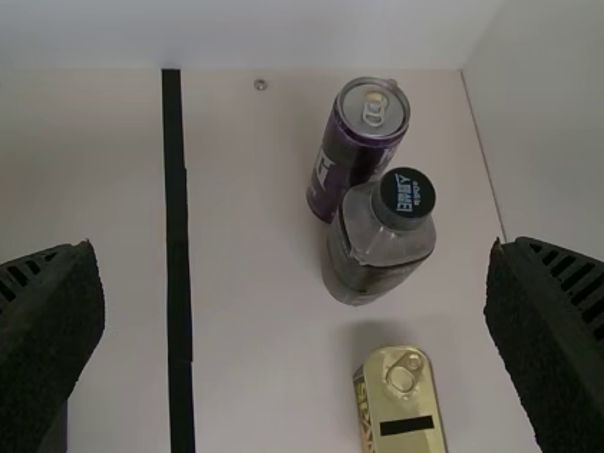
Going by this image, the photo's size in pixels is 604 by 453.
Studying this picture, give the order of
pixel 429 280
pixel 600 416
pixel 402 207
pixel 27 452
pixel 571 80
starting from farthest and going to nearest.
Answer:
pixel 429 280 > pixel 571 80 > pixel 402 207 > pixel 27 452 > pixel 600 416

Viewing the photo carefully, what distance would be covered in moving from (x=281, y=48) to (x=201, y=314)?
10.77 inches

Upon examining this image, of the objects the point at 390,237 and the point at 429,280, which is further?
the point at 429,280

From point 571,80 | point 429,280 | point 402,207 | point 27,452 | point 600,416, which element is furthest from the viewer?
point 429,280

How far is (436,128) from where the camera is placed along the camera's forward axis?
1.935ft

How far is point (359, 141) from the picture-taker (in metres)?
0.397

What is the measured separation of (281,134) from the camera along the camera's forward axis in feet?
1.844

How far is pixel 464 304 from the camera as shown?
0.516m

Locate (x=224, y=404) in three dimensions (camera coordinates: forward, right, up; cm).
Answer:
(45.7, -6.1, -14.3)

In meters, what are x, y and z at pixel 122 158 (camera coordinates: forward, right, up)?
(0.530, -0.165, 0.063)

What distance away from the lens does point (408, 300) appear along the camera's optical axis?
1.675 feet

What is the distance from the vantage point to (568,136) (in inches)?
17.59

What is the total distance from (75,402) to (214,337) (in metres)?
0.115

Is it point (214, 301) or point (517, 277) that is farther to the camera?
point (214, 301)

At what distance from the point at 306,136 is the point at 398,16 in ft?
0.481

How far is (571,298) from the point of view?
8.9 centimetres

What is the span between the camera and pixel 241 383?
1.525 feet

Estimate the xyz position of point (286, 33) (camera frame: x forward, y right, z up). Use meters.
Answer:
(0.545, -0.015, 0.187)

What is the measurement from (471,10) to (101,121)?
37.2 centimetres

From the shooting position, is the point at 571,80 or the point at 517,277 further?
the point at 571,80

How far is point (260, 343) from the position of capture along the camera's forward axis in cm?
47.9

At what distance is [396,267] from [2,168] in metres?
0.360

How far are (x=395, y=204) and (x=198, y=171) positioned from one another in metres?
0.238
